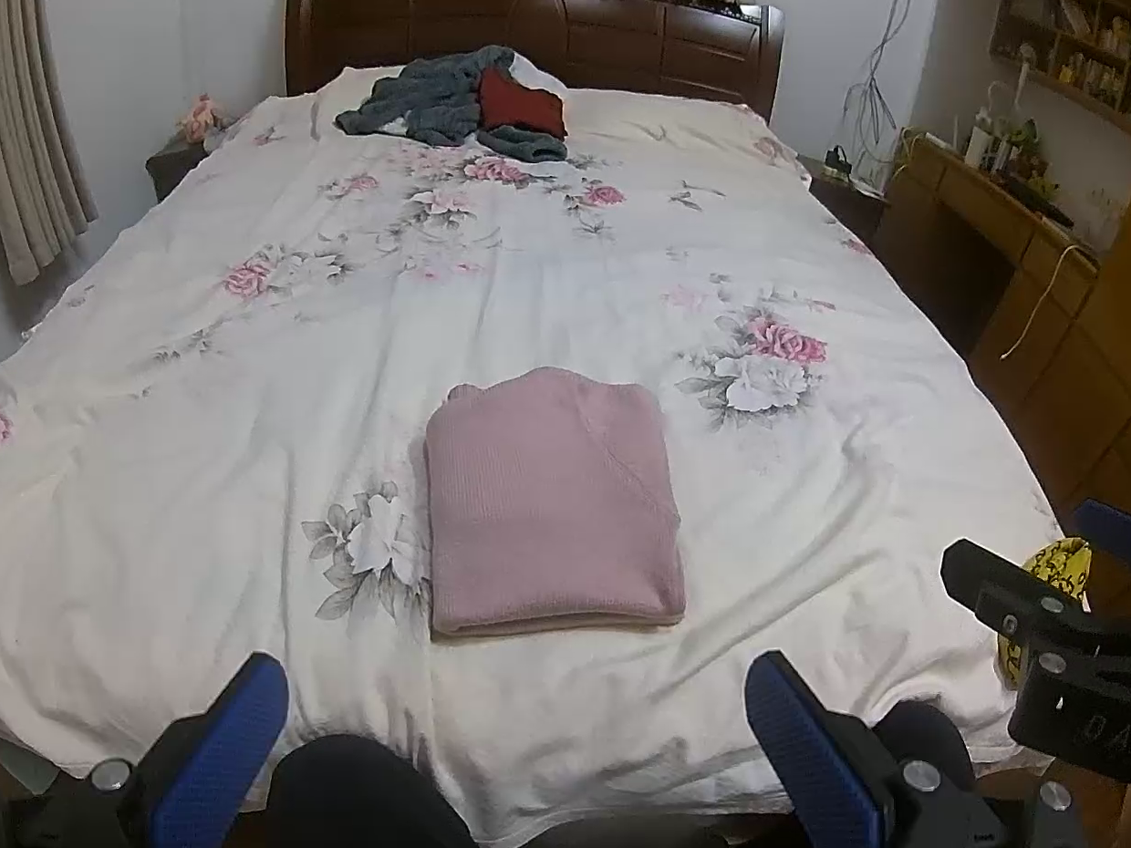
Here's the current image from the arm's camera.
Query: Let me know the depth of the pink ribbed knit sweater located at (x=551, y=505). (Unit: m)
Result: 0.479 m
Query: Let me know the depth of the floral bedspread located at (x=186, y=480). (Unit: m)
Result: 0.508 m
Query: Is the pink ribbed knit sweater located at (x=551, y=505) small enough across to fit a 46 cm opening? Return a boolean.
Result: true
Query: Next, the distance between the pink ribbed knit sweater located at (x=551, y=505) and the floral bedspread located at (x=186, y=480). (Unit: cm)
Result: 37.1 cm
